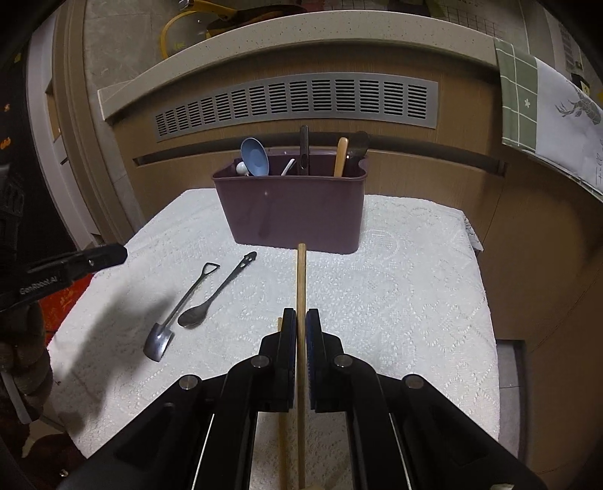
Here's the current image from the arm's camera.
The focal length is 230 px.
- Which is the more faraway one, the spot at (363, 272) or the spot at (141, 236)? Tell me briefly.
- Looks like the spot at (141, 236).
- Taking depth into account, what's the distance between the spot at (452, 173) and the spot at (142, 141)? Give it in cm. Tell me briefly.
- Best guess: 70.2 cm.
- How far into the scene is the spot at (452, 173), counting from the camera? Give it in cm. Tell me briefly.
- About 31.1 cm.
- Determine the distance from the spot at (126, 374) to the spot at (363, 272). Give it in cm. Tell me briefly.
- It's about 29.9 cm.
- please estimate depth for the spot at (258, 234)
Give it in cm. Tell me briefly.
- Somewhere near 30.4 cm.
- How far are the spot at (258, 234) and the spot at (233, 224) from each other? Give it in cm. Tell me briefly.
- About 3.9 cm apart.
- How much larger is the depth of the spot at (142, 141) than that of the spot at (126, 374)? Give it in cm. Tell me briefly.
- 27.3 cm.
